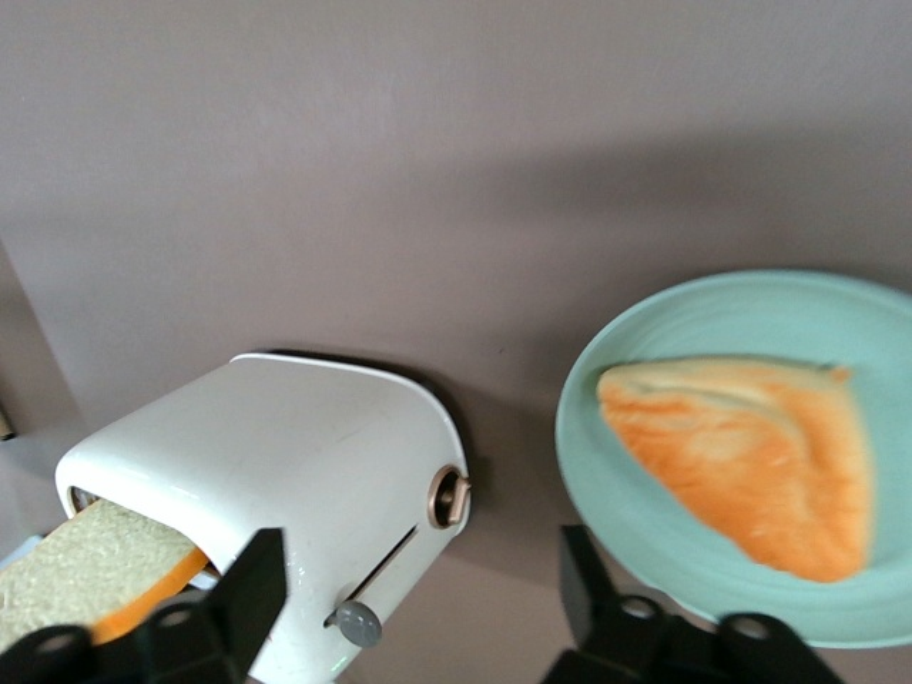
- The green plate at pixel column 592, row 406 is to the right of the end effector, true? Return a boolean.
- True
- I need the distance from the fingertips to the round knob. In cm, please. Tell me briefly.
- roughly 18.8 cm
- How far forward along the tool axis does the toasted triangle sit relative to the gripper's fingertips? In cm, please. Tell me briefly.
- Estimated 7.7 cm.
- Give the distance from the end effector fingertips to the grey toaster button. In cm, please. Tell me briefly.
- 13.2 cm.
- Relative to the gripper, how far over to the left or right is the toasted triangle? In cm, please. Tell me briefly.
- Around 13.0 cm right.
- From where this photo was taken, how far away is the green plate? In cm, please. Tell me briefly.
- Looks like 30.3 cm.
